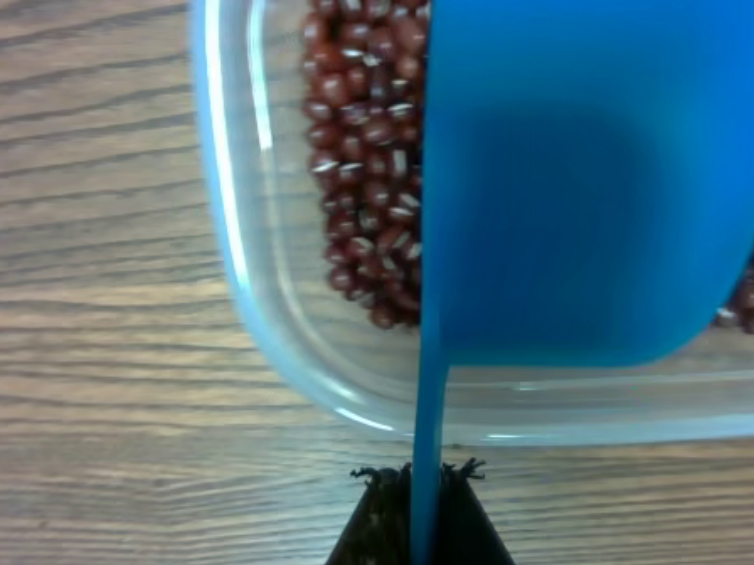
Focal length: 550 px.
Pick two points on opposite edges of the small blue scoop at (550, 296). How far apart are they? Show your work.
Real size ≈ 9.0 cm
Endpoints: (424, 292), (723, 302)
Size in pixels = √((723 - 424)² + (302 - 292)²) = 299 px
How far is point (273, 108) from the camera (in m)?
0.163
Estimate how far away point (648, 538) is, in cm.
20.0
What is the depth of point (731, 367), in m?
0.182
